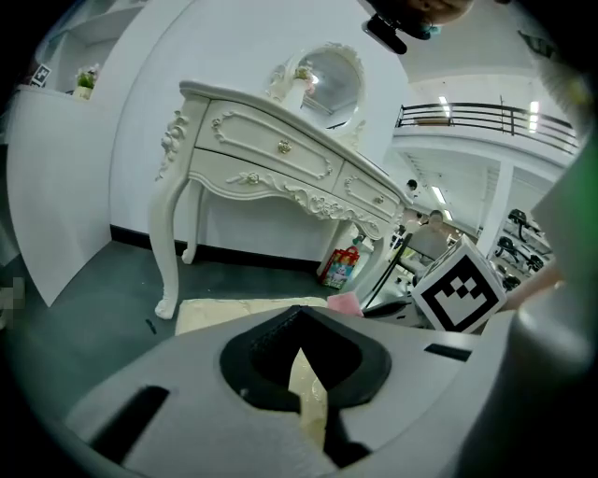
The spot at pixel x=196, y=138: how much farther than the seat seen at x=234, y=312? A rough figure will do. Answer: 9 cm.
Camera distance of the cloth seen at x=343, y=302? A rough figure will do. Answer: 20 cm, roughly.
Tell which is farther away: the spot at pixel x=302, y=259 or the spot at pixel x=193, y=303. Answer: The spot at pixel x=302, y=259 is more distant.
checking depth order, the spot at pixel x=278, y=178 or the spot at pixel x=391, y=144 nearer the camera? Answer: The spot at pixel x=278, y=178 is closer to the camera.
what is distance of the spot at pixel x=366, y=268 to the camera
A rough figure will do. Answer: Its depth is about 73 cm.
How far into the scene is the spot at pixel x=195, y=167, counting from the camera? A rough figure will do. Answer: It's about 27 cm away.
